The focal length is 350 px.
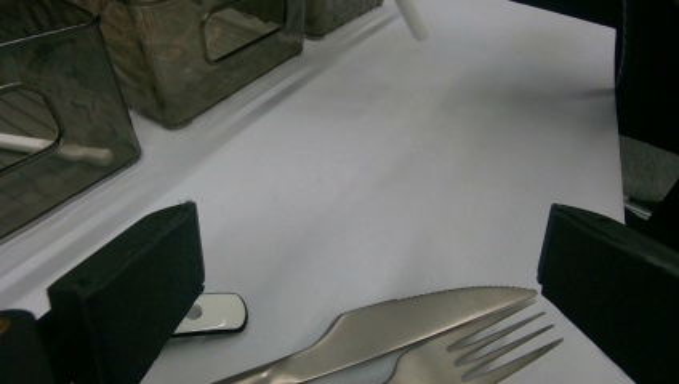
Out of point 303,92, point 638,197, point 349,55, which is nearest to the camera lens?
point 303,92

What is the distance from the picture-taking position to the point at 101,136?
0.171 m

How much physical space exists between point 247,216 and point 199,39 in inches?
4.30

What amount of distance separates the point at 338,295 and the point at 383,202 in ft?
0.210

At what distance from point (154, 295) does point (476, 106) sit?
10.89 inches

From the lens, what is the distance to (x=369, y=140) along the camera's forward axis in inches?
9.30

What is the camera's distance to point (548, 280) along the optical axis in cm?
7.4

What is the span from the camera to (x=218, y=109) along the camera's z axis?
24.0cm

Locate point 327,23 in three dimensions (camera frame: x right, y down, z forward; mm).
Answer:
(-10, -160, 328)

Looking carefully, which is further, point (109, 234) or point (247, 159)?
point (247, 159)

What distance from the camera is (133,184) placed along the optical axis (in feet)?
0.611

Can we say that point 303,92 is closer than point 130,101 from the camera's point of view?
No

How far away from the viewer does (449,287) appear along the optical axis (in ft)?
0.541

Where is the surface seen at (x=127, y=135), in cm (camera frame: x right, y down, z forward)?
(-11.2, -3.0, 18.3)

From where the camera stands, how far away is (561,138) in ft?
0.870

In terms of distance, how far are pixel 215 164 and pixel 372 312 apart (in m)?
0.123

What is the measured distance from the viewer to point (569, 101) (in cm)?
30.7
